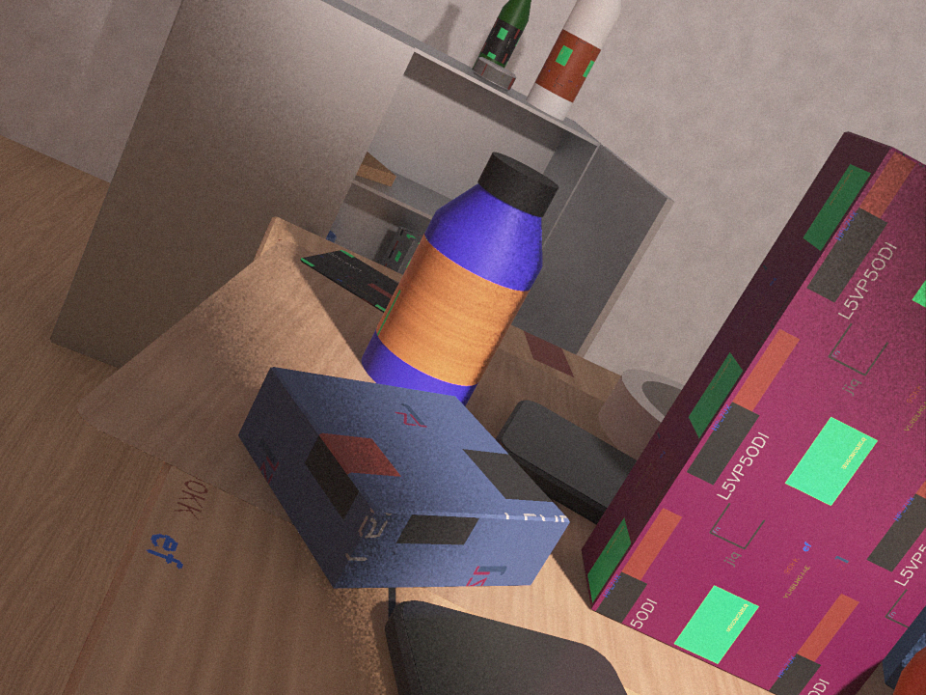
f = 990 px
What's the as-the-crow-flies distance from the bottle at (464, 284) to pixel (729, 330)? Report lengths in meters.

0.109

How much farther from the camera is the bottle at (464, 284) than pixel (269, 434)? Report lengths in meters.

0.086

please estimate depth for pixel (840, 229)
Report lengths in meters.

0.280

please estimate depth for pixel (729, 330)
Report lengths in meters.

0.321

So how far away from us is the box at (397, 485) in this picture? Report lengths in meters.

0.275

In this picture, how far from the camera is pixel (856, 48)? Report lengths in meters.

3.033

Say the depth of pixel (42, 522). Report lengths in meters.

1.487

